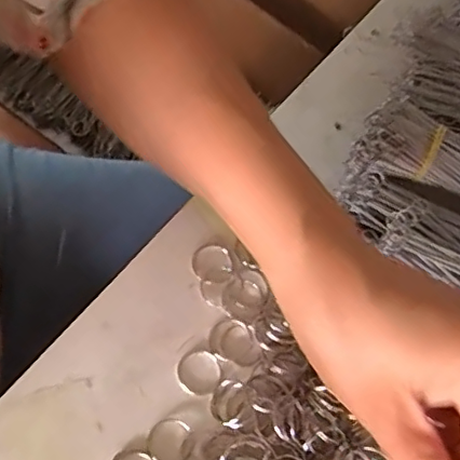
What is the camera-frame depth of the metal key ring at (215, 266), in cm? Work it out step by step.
Edge pixels: (191, 263), (232, 263)
Actual size across the view ≈ 2.4 cm
Size in the image = 232 − 191 = 41 px
Focal length ≈ 610 px
Depth = focal length × actual size ÷ size in the image = 610 × 2.4 ÷ 41 = 35.7 cm
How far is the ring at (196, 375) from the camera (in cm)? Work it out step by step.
Edge pixels: (176, 372), (222, 372)
Actual size across the view ≈ 2.5 cm
Size in the image = 222 − 176 = 46 px
Depth = focal length × actual size ÷ size in the image = 610 × 2.5 ÷ 46 = 33.2 cm
